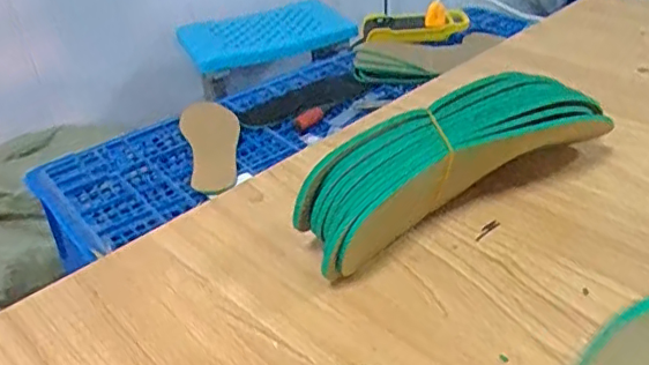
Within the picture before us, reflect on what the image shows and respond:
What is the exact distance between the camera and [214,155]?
3.086 feet

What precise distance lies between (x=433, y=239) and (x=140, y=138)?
727 millimetres

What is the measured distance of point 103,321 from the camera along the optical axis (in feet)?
1.31

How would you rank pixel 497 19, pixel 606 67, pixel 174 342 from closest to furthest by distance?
pixel 174 342 → pixel 606 67 → pixel 497 19

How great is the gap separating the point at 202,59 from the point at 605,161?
1092mm

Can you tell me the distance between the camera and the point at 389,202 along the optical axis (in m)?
0.40

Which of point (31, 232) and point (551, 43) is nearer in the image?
point (551, 43)

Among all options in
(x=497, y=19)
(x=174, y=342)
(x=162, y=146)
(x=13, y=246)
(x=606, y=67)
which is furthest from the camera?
(x=13, y=246)

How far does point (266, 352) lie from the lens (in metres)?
0.37

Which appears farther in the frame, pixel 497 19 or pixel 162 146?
pixel 497 19

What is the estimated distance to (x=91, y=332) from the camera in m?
0.39

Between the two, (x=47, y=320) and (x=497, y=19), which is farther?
(x=497, y=19)

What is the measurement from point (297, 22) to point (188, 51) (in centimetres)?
25.1

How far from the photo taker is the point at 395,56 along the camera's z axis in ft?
3.91

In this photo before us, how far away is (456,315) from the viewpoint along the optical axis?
384 millimetres

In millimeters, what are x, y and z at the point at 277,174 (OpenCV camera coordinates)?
(-37, -6, 514)

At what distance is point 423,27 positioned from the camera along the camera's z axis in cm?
122.0

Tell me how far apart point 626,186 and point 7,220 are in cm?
132.0

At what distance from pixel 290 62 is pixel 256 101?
0.34 m

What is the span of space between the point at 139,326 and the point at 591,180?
0.34 metres

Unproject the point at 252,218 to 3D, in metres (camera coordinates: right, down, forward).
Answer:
(-0.051, 0.026, 0.456)

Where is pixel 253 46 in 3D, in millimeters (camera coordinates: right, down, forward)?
(-159, -303, 1438)

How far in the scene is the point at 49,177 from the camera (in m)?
1.02
